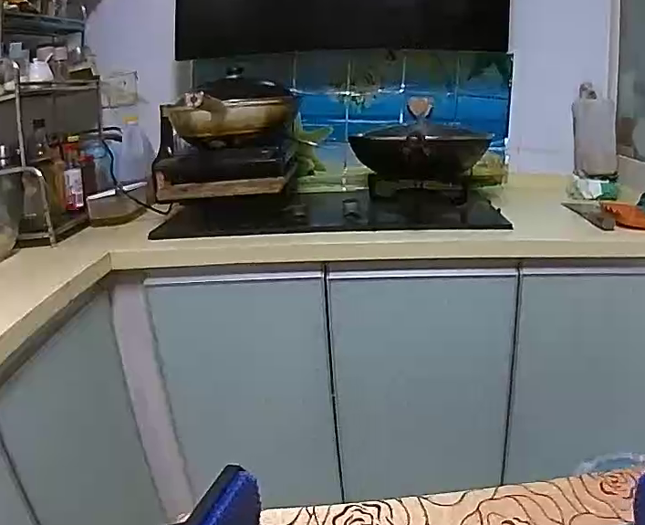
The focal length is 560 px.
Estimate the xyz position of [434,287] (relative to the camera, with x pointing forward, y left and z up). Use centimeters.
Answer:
(103.1, -20.8, -4.5)

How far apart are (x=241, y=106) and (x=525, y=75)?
78.7 cm

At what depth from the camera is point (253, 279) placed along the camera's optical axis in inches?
41.50

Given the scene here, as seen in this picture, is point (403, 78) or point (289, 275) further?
point (403, 78)

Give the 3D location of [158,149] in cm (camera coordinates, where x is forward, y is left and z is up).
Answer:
(153.8, 47.4, 32.4)

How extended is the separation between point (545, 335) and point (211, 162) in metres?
0.770

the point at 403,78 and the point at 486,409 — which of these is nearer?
the point at 486,409

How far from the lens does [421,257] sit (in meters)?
1.019

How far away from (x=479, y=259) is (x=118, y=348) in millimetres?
748

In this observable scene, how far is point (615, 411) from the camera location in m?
1.083

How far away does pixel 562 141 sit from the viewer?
1.463 meters

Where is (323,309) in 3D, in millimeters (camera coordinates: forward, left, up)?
(1062, -1, -89)

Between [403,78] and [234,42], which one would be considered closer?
[234,42]

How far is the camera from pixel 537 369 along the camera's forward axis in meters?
1.067

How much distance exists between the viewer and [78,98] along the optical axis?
141.8cm

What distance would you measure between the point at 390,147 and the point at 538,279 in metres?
0.399

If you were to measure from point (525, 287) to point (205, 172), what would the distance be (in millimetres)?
685

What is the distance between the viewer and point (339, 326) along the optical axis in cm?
107.0

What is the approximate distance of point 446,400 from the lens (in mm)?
1100

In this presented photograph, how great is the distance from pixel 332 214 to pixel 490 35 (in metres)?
0.620

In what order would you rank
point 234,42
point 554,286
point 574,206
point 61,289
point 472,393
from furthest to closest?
point 234,42 > point 574,206 > point 472,393 > point 554,286 > point 61,289

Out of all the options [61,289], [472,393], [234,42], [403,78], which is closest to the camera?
[61,289]

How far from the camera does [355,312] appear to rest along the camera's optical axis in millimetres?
1059
